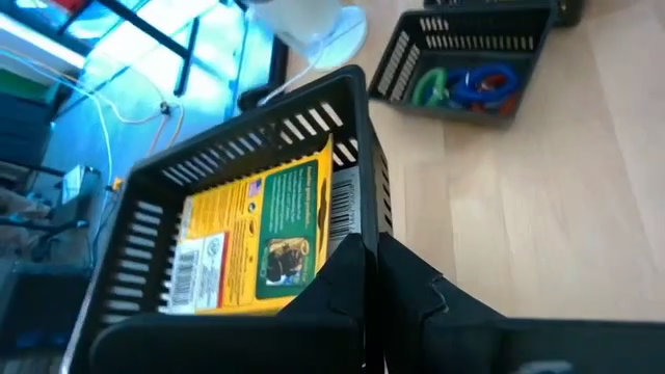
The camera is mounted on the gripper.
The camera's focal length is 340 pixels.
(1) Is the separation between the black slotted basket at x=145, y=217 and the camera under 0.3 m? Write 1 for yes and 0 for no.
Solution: 1
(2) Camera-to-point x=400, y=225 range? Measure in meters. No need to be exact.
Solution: roughly 0.36 m
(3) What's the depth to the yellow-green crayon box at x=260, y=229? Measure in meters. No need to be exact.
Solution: roughly 0.18 m
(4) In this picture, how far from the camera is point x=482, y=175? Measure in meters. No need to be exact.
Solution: roughly 0.33 m
